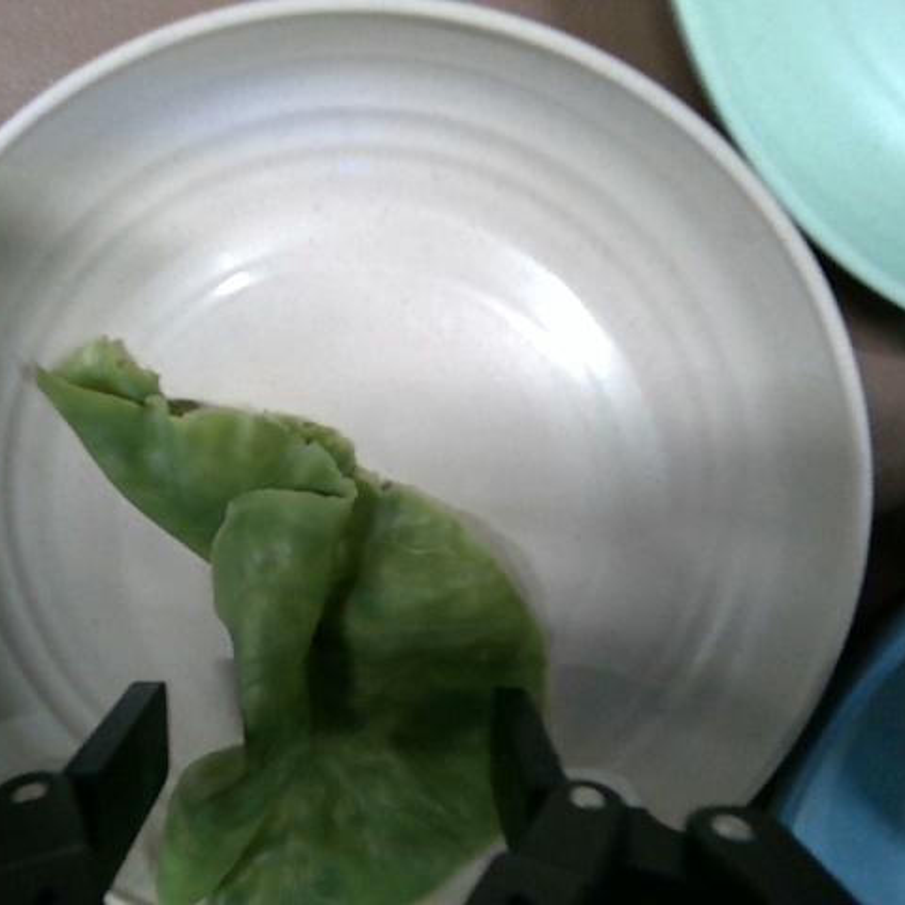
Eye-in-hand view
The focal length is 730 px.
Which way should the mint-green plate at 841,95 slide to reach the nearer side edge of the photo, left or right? Right.
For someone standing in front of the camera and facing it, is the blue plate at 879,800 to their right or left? Left.
